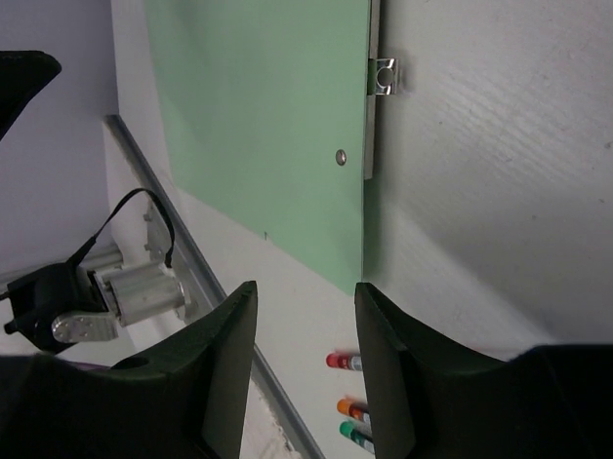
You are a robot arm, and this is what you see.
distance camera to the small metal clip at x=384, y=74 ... 0.157 m.
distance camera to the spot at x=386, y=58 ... 0.155 m.
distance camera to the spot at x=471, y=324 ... 0.161 m.
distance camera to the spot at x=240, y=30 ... 0.245 m.
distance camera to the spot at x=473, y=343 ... 0.162 m.
